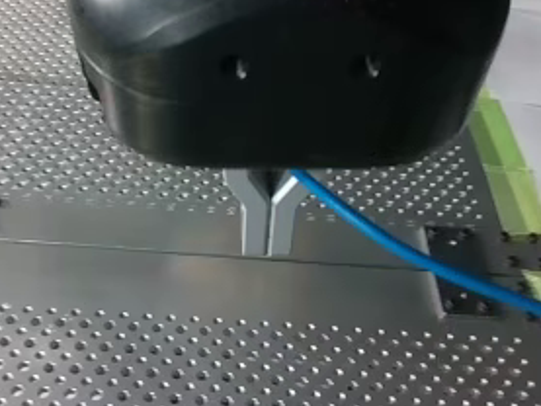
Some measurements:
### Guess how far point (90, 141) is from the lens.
62.0 centimeters

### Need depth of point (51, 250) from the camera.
52.3 centimeters

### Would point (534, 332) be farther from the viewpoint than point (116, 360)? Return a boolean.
True

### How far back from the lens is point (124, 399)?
45.1 centimeters

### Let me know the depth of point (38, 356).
46.0 centimeters

